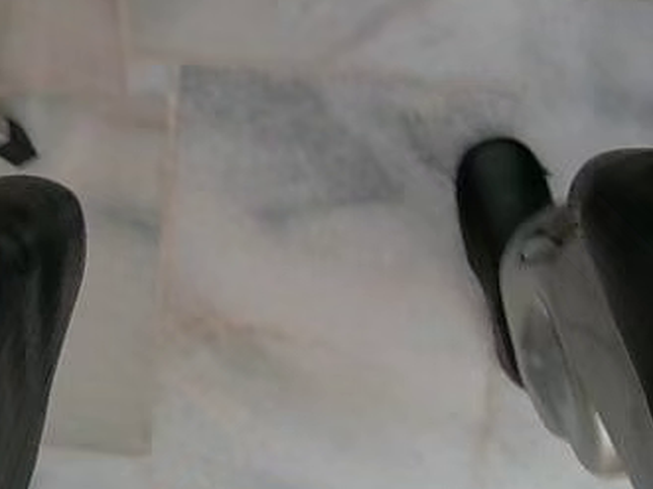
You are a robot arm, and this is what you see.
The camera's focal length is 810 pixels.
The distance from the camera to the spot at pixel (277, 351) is 0.654 meters.
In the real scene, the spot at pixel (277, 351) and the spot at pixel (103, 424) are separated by 0.161 meters, point to point.
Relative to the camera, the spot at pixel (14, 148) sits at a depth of 0.623 meters.
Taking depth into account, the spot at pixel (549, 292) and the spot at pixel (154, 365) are 0.408 meters apart.
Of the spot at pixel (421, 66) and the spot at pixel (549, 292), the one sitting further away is the spot at pixel (421, 66).
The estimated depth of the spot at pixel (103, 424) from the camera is 0.680 meters.
